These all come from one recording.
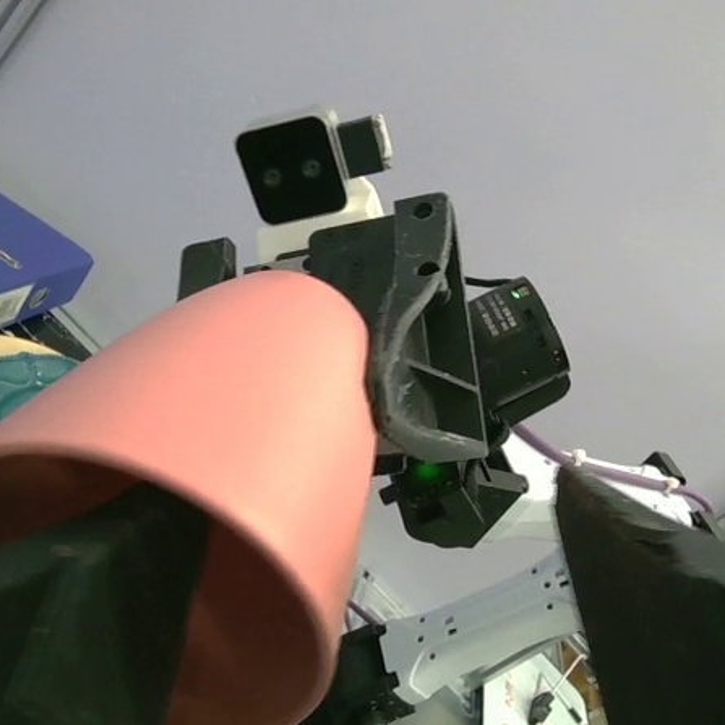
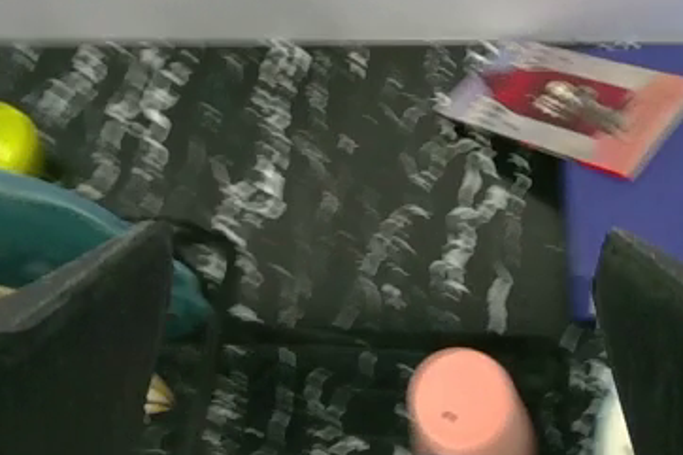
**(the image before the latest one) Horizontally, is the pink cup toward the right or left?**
left

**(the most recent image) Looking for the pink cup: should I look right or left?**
right

